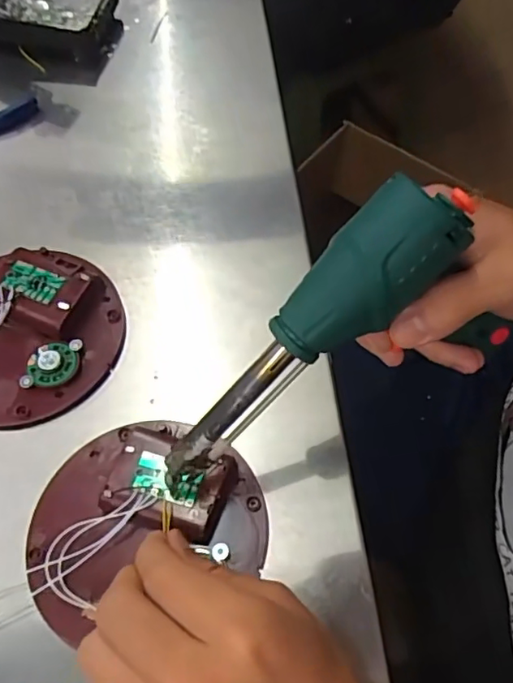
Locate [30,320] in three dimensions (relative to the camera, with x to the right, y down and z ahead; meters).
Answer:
(-0.137, -0.012, 0.360)

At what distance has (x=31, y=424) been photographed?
1.127 ft

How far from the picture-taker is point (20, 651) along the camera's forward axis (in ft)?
0.957

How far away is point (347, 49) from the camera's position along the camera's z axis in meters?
0.960

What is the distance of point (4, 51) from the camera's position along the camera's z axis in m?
0.532

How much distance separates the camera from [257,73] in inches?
20.01

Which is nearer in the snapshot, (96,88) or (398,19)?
(96,88)

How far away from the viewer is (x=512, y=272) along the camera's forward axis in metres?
0.241

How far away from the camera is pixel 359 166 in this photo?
3.526 feet

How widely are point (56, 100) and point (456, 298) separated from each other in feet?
1.707

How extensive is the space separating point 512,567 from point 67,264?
0.350 meters

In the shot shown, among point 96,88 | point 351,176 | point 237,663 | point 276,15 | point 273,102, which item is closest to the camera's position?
point 237,663

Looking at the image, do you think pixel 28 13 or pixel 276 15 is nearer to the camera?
pixel 28 13

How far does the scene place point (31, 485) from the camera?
0.329m

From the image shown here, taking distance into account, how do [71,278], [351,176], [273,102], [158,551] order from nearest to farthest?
[158,551] → [71,278] → [273,102] → [351,176]

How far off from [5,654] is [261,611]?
156 mm

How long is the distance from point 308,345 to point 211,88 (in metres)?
0.343

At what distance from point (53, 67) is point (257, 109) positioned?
18.9 centimetres

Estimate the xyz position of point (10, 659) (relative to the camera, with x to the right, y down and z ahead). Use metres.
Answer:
(-0.121, 0.159, 0.290)

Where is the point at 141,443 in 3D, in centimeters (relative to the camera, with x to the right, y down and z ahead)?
(-6.1, 5.5, 31.2)

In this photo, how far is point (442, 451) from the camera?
1.446 feet

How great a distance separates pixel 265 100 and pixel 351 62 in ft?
1.941

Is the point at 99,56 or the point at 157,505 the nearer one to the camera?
the point at 157,505
